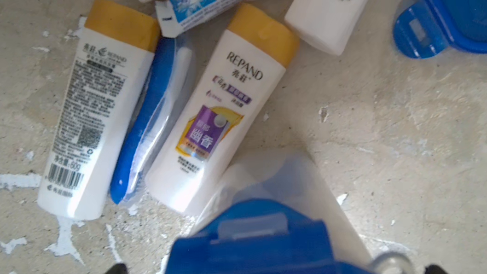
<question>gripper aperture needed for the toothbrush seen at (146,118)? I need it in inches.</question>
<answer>The width across the toothbrush seen at (146,118) works out to 0.9 inches.</answer>
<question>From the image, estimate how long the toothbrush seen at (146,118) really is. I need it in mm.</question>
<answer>End to end, the toothbrush seen at (146,118) spans about 99 millimetres.</answer>
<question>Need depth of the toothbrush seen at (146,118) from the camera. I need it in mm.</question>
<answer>The range from the camera to the toothbrush seen at (146,118) is 186 millimetres.</answer>
